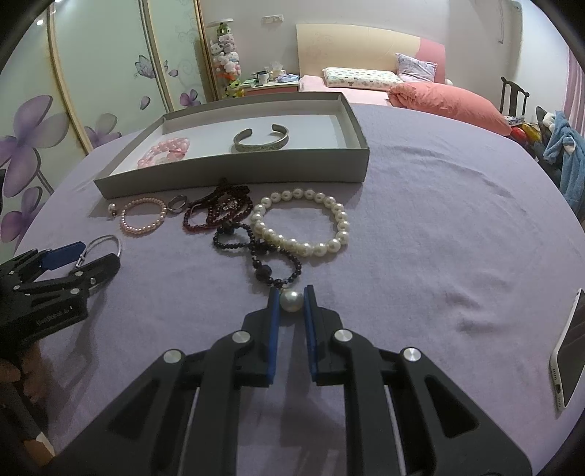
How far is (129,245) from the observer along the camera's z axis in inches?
6.59

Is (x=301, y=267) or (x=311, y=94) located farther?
(x=311, y=94)

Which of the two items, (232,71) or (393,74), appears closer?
(393,74)

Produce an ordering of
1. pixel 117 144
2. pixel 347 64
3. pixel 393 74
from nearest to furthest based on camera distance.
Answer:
pixel 117 144, pixel 393 74, pixel 347 64

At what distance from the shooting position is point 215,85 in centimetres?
176.2

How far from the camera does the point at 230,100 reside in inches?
12.46

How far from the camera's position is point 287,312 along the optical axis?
0.409ft

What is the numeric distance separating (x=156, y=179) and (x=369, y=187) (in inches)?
8.33

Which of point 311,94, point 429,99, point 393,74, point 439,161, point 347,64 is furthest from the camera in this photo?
point 347,64

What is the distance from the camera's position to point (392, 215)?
6.54 inches

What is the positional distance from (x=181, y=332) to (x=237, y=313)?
0.129ft

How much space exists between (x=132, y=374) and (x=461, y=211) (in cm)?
29.1

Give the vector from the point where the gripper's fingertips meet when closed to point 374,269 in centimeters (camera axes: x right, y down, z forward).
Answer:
(5.2, -1.7, 0.9)

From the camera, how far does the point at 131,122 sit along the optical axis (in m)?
0.913

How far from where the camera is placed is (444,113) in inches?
31.80

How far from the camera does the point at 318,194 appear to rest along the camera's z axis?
0.179 meters

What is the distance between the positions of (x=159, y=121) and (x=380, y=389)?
1.520 ft

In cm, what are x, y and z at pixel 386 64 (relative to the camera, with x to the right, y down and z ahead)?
(88.1, -162.4, 148.1)

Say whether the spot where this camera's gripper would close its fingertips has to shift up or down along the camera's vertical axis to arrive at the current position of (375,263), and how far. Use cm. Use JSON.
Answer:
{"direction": "up", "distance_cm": 2.1}

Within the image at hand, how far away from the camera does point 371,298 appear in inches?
4.93

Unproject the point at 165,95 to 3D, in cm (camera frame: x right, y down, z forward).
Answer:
(-88.6, -100.0, 114.4)

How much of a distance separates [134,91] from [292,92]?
49.63 inches

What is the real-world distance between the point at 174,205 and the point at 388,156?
9.17 inches

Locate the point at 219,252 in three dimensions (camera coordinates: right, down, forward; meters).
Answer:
(-0.052, 0.010, 0.156)

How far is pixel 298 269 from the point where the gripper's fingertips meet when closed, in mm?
20

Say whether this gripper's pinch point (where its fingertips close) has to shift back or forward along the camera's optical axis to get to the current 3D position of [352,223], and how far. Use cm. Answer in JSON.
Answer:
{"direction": "forward", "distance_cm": 3.5}

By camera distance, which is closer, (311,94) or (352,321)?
(352,321)
